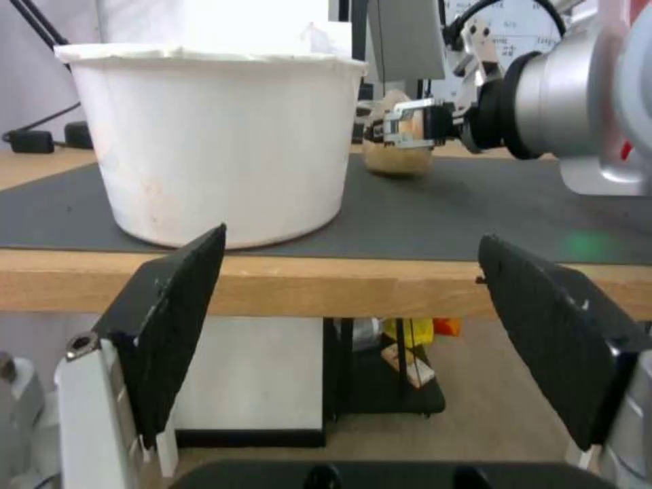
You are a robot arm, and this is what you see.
**Question:** What's the camera depth reading for the bowl @ (217, 136)?
**Answer:** 18.9 centimeters

**Question:** What's the camera depth reading for the spot at (298, 155)?
**Answer:** 21.9 centimeters

**Question:** What's the camera depth reading for the spot at (500, 343)?
**Answer:** 156.7 centimeters

**Question:** What's the camera depth reading for the spot at (219, 441)?
**Answer:** 107.4 centimeters

**Question:** What's the camera depth reading for the spot at (174, 183)?
**Answer:** 19.7 centimeters

**Question:** What's the camera depth reading for the spot at (611, 354)?
**Answer:** 7.1 centimeters

